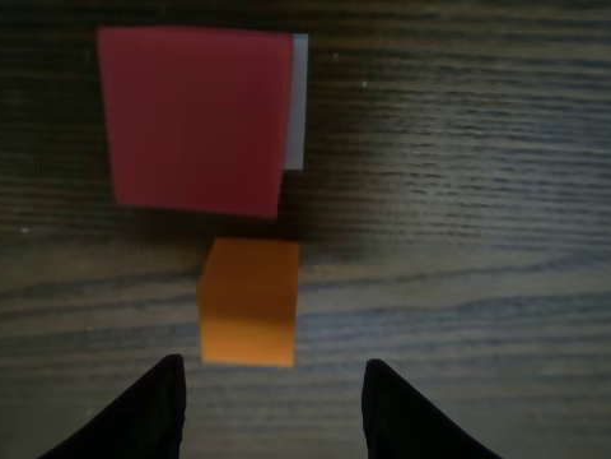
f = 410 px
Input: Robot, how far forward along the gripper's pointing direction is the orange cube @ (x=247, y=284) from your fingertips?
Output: Around 1.7 cm.
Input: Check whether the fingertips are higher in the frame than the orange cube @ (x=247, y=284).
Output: No.
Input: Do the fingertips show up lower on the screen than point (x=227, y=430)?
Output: No.
